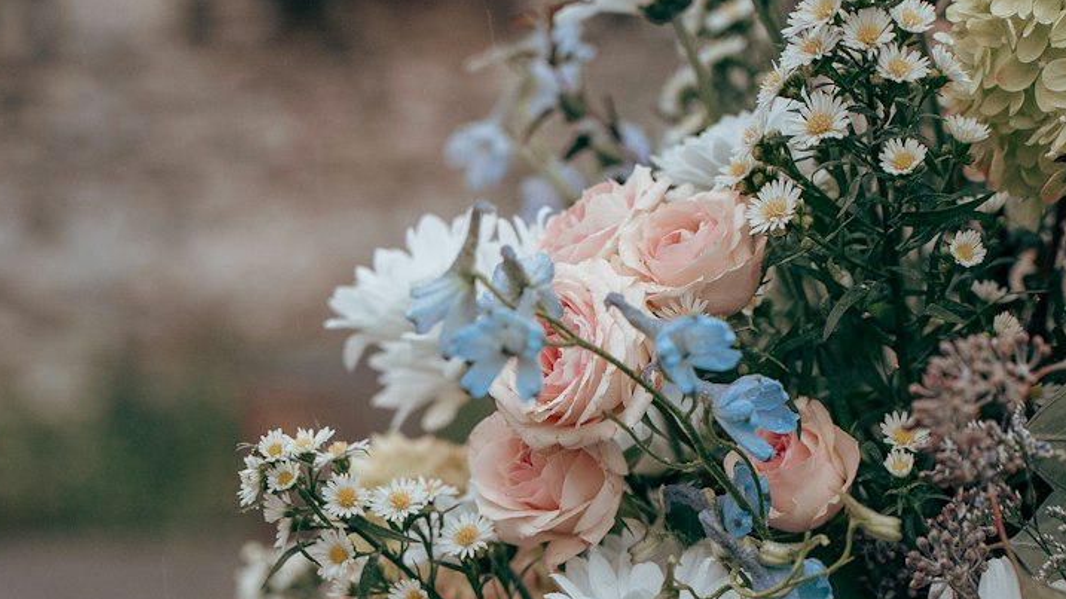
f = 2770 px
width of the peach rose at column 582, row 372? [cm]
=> 4.1
